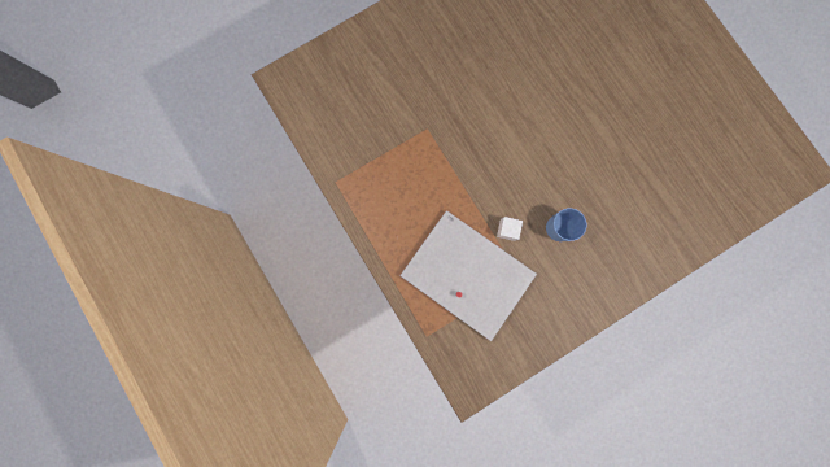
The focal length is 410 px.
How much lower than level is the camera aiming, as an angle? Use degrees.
84°
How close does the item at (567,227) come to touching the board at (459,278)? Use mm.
72 millimeters
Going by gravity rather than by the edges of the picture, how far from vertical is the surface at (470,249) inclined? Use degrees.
90°
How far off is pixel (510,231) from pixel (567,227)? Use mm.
116 millimeters
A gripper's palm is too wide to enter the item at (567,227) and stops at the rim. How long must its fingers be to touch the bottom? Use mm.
47 millimeters
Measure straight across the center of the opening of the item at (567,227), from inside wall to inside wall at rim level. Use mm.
55 millimeters
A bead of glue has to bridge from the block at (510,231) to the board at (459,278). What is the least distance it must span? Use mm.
17 millimeters
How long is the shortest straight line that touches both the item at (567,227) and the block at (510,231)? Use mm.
51 millimeters
